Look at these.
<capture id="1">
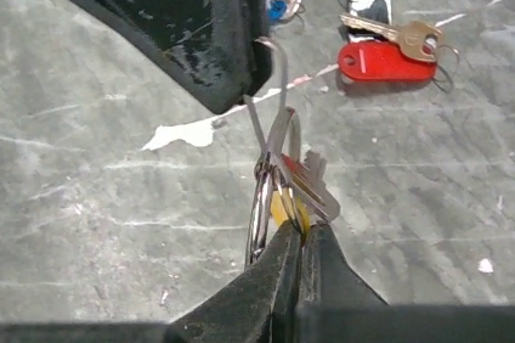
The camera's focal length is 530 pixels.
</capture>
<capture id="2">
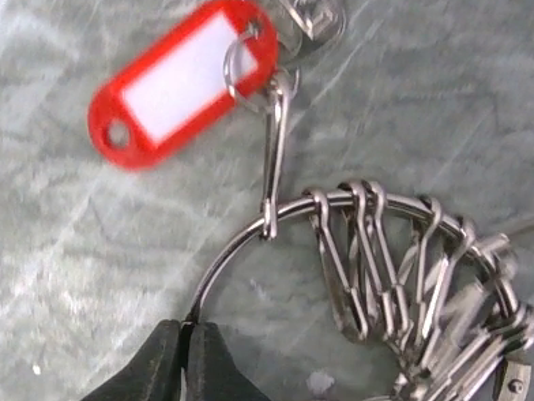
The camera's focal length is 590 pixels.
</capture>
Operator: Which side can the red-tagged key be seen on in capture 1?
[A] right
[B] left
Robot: [A]
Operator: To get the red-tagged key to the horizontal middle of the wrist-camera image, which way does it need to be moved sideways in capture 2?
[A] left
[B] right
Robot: [B]
